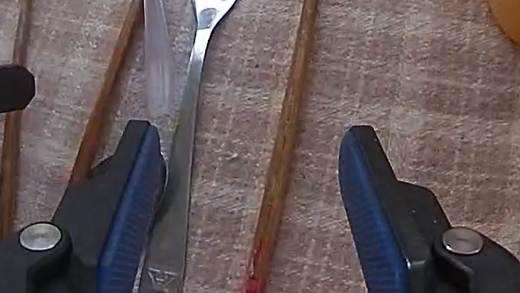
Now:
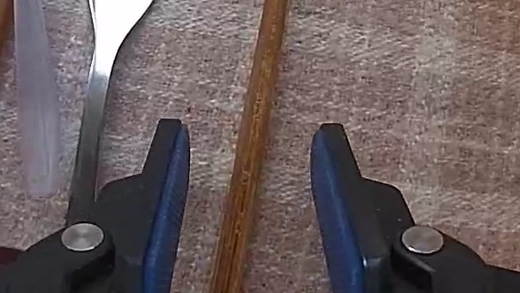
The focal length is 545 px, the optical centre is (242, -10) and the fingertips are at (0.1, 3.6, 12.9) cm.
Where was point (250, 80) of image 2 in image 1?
[296, 46]
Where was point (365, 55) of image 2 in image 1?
[371, 27]
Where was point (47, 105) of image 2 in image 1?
[165, 68]
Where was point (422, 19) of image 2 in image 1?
[409, 4]
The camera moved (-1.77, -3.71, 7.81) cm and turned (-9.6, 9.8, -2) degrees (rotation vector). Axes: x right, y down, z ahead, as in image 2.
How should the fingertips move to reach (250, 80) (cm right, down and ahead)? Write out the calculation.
In image 1: (296, 46)
Lens distortion: small
With the camera's turn undone = (296, 46) rotated by (9.6, -9.8, 2) degrees = (202, -46)
Parallax in y = -46 − 80 = -126 px
Pixels from centre = -46 − (-10) = -36 px
Depth = (focal length × move down − pixels from centre × move ahead) ÷ parallax = (545 × (-3.71) − (-36) × 7.81) ÷ (-126) = (-2021.95 − (-281.16)) ÷ (-126) = -1740.79 ÷ (-126) = 13.8 cm
Right of the camera = (x − centre x) × depth ÷ focal length = (250 − 242) × 13.8 ÷ 545 = 0.2 cm
Down from the camera = (y − centre y) × depth ÷ focal length = (80 − (-10)) × 13.8 ÷ 545 = 2.3 cm
Offset = (right, down, depth) − fingertips = (0.2, 2.3, 13.8) − (0.1, 3.6, 12.9) = (0.1, -1.3, 0.9) cm
Would the fingertips close on that exact spot? maybe
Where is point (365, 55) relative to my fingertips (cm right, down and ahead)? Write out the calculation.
In image 1: (371, 27)
Lens distortion: small
With the camera's turn undone = (371, 27) rotated by (9.6, -9.8, 2) degrees = (276, -62)
Parallax in y = -62 − 55 = -117 px
Pixels from centre = -62 − (-10) = -52 px
Depth = (focal length × move down − pixels from centre × move ahead) ÷ parallax = (545 × (-3.71) − (-52) × 7.81) ÷ (-117) = (-2021.95 − (-406.12)) ÷ (-117) = -1615.83 ÷ (-117) = 13.8 cm
Right of the camera = (x − centre x) × depth ÷ focal length = (365 − 242) × 13.8 ÷ 545 = 3.1 cm
Down from the camera = (y − centre y) × depth ÷ focal length = (55 − (-10)) × 13.8 ÷ 545 = 1.6 cm
Offset = (right, down, depth) − fingertips = (3.1, 1.6, 13.8) − (0.1, 3.6, 12.9) = (3.0, -2.0, 0.9) cm
Would the fingertips close on that exact spot? maybe
